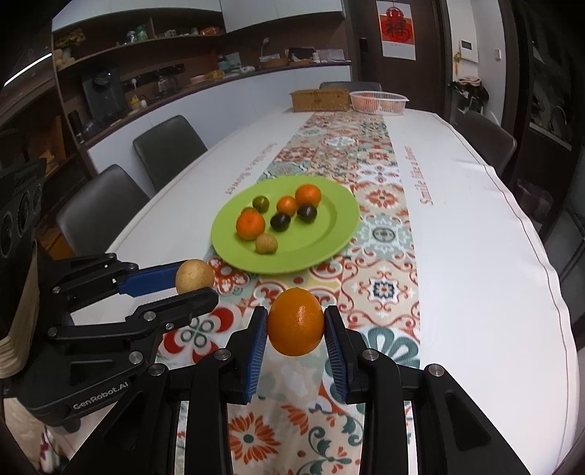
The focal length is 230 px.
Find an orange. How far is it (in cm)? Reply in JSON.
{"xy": [295, 317], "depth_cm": 10.9}
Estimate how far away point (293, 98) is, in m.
0.86
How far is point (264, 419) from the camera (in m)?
0.16
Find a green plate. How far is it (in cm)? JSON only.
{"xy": [305, 244], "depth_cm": 29.6}
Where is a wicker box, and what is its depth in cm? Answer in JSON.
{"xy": [307, 99], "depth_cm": 84.0}
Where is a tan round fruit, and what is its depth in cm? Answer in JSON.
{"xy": [193, 274], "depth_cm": 13.0}
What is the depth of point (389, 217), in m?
0.32
